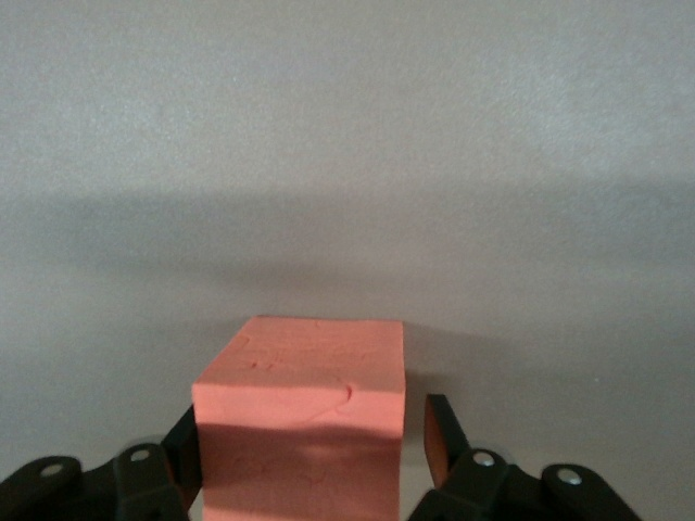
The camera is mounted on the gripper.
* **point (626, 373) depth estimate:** 16.1 cm
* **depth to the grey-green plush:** Not visible
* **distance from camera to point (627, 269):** 15.3 cm
